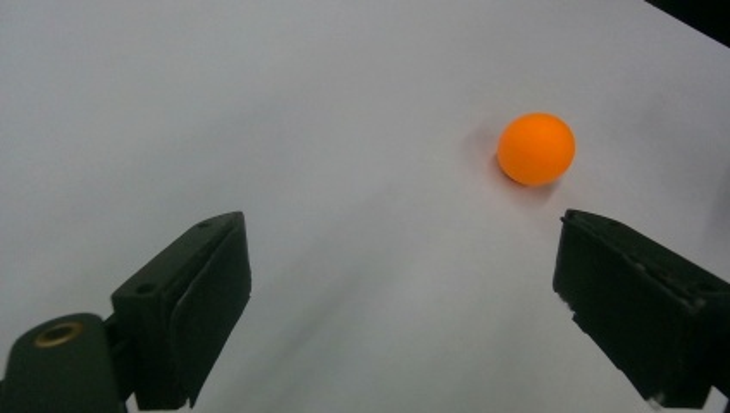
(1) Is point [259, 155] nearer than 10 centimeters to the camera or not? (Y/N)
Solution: N
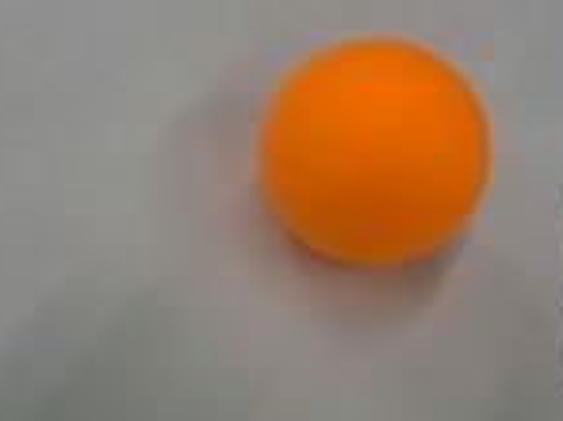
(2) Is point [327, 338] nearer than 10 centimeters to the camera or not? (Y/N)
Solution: N
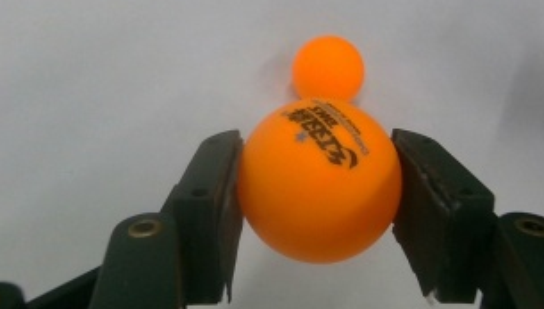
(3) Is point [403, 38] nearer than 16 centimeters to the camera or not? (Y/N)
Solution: N
